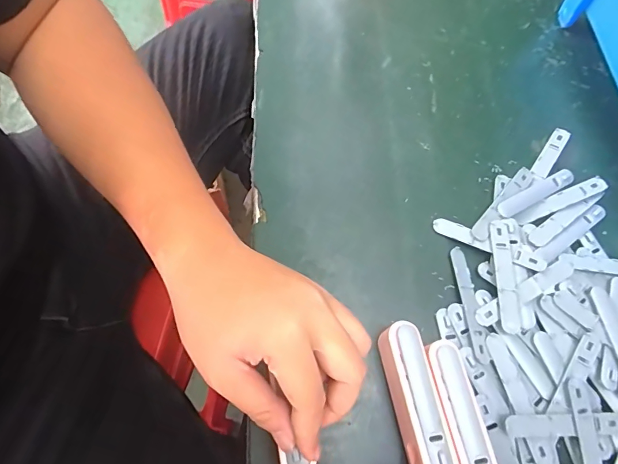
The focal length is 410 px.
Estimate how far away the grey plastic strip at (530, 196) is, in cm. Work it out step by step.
Opposite edges: (499, 214), (571, 172)
Real size ≈ 7.6 cm
Size in pixels = √((571 − 499)² + (214 − 172)²) = 83 px
Depth = focal length × real size / size in pixels = 410 × 7.6 / 83 = 37.5 cm
